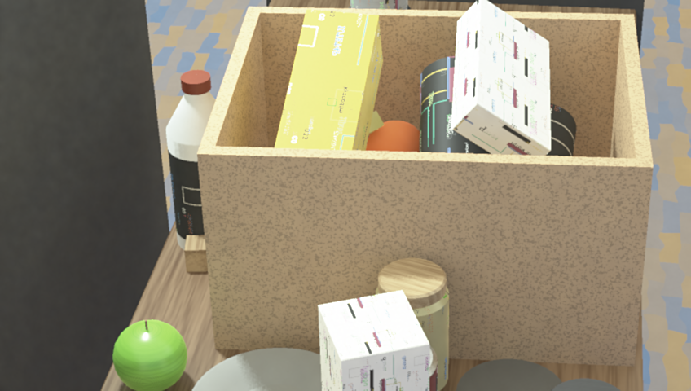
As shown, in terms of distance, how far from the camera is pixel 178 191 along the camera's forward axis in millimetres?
1590

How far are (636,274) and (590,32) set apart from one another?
1.001 ft

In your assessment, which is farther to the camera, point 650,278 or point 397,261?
point 650,278

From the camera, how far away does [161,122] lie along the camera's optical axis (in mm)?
3772

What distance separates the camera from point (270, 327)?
4.812ft

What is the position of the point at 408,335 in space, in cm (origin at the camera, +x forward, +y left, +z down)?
(116.2, -4.8, 10.5)

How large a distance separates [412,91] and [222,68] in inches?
94.75

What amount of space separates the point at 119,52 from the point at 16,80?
0.395 metres

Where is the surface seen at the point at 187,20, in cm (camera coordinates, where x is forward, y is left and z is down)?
(424.4, 43.5, -48.2)

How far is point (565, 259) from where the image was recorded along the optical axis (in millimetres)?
1390

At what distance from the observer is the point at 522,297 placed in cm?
141.8

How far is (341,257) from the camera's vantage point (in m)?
1.414

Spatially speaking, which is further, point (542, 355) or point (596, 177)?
point (542, 355)

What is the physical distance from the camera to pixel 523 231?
1379 mm

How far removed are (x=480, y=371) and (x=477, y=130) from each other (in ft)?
0.741

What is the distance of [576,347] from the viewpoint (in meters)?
1.443

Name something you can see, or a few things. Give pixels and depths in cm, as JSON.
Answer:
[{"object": "block", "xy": [195, 253], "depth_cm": 158.4}]

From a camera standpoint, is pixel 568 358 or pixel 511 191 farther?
pixel 568 358
